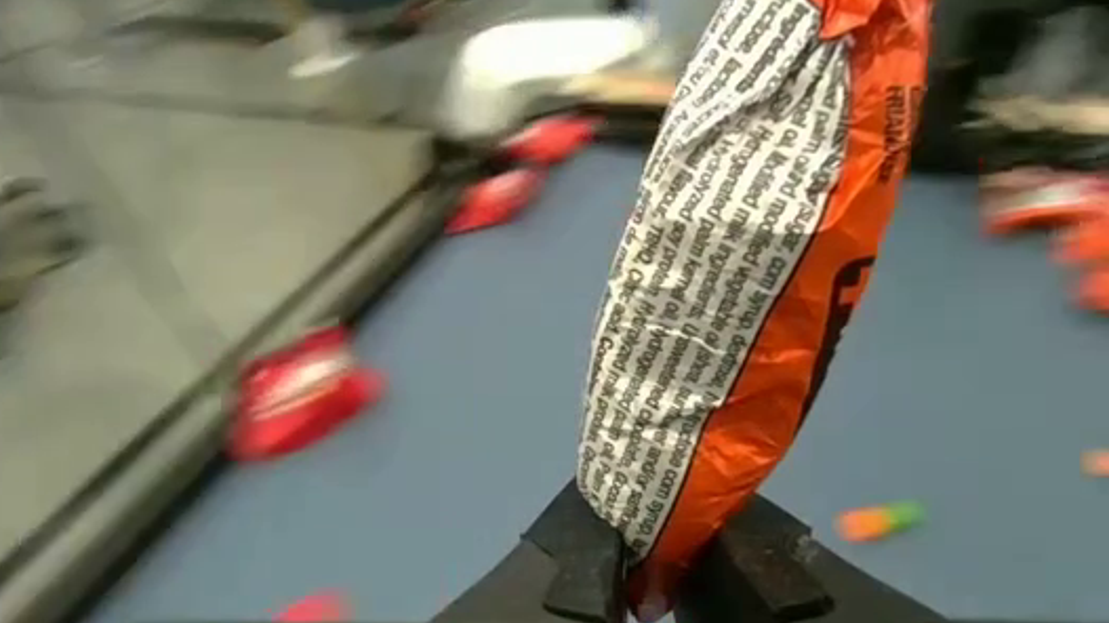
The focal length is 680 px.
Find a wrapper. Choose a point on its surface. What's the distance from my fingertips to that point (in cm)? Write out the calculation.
Where the fingertips would meet: at (643, 494), depth ≈ 11.0 cm
Wrapper: at (777, 158), depth ≈ 6.9 cm
Ahead = object depth - fingertip depth = 6.9 - 11.0 = -4.1 cm
Right of the fingertips ≈ 1.0 cm
Down from the fingertips ≈ -4.1 cm
Distance = √(ahead² + right² + down²) = √((-4.1)² + 1.0² + (-4.1)²) = 5.9 cm
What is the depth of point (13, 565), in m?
1.431
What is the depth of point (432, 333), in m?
0.466
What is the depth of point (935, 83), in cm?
52.2
